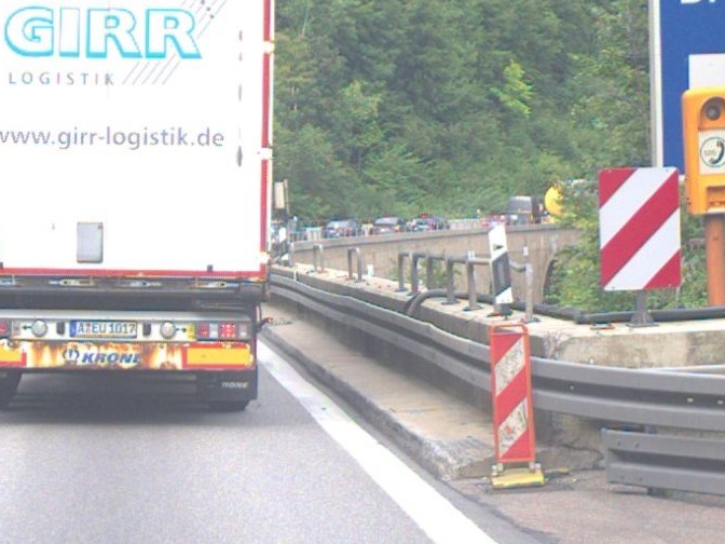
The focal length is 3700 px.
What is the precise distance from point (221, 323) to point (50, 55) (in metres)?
2.40

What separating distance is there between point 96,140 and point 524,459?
5930mm

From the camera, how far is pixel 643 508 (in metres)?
20.3

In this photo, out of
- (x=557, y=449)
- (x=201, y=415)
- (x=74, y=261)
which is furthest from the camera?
(x=201, y=415)

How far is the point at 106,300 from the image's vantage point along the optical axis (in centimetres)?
3120

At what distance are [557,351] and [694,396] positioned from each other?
6.27ft

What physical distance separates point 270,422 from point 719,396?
8.59 meters

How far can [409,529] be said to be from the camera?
18.9 meters

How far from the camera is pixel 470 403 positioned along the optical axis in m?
28.0

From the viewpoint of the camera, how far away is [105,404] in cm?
3078

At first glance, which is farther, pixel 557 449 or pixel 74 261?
pixel 74 261

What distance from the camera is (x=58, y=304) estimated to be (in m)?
27.8

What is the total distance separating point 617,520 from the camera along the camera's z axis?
19.6 m

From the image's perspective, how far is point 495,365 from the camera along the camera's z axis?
27.3 m

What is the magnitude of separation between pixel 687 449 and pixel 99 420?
8104 millimetres

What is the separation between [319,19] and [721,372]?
801 cm

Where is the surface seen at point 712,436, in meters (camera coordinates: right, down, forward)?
(1.93, 0.90, 20.52)

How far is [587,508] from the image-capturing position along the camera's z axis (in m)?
20.3

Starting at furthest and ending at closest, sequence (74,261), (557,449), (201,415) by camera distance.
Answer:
1. (201,415)
2. (74,261)
3. (557,449)

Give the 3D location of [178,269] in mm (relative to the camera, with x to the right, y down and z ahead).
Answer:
(-1372, -23, 27547)

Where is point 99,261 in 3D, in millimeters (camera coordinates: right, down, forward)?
(-1968, -75, 27629)
